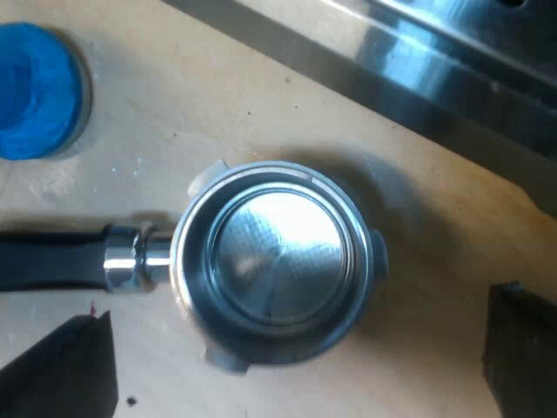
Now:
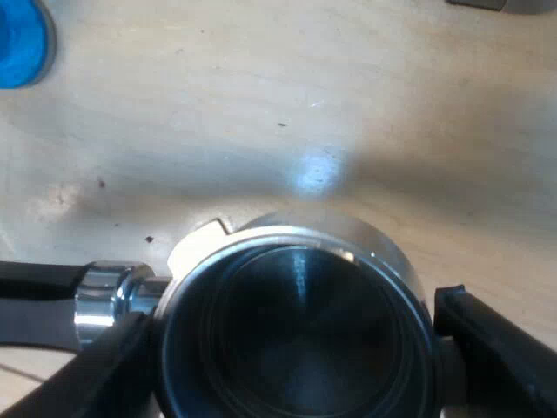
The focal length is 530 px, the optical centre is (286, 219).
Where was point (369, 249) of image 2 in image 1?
moved
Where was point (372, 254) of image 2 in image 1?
moved
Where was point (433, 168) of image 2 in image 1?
out of view
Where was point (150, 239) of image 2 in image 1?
[134, 398]
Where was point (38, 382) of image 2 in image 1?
out of view
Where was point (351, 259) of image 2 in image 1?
moved
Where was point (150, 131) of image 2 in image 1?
hidden
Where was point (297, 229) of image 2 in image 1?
moved
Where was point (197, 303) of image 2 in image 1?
on the gripper
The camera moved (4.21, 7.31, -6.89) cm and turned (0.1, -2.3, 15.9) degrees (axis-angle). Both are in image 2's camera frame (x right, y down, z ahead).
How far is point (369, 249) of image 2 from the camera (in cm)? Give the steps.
Match in image 1: it moved, so can't triangulate
Depth by eye ≈ 10.1 cm
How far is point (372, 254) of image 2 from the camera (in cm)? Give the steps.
Match in image 1: it moved, so can't triangulate
Depth by eye ≈ 10.0 cm
